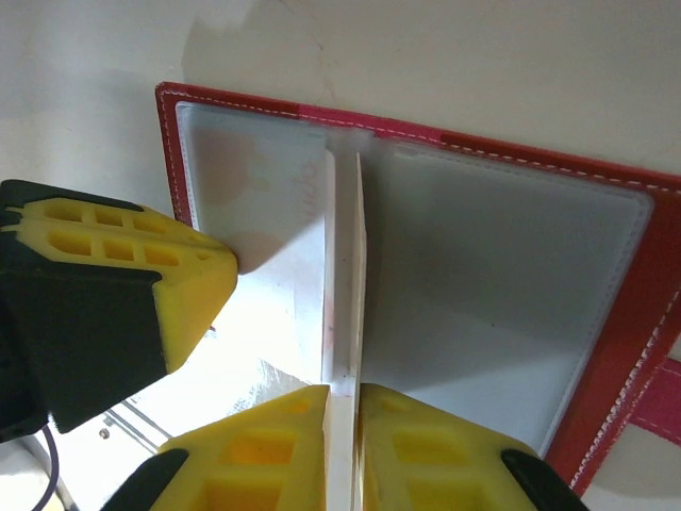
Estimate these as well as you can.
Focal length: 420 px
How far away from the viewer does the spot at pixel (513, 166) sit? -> 9.4 centimeters
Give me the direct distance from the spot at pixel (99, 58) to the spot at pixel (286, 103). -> 9.2 centimeters
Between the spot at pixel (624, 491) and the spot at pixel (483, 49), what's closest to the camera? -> the spot at pixel (483, 49)
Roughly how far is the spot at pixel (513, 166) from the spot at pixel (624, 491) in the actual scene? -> 9.4 centimeters
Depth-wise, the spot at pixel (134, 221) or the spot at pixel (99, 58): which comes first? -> the spot at pixel (134, 221)
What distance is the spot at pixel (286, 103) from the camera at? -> 12.0 centimeters
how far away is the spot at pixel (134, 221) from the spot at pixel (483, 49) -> 11.4 centimeters
